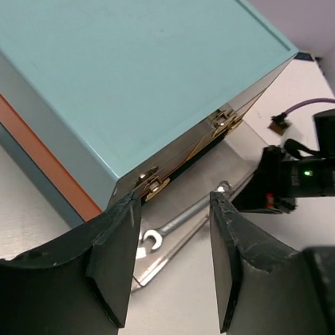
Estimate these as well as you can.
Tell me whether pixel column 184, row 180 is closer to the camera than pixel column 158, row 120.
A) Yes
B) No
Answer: B) No
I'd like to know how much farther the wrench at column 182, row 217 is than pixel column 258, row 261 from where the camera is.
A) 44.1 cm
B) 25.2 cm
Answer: A) 44.1 cm
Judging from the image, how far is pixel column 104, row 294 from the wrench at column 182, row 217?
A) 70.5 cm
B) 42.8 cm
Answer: B) 42.8 cm
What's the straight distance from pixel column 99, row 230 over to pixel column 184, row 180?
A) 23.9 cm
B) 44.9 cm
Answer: B) 44.9 cm
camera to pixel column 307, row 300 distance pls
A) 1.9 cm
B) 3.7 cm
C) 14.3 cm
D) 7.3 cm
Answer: B) 3.7 cm
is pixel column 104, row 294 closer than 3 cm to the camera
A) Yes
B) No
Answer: B) No
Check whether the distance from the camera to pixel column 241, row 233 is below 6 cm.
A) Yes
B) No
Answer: B) No
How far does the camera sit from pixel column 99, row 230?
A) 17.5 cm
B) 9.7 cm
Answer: B) 9.7 cm
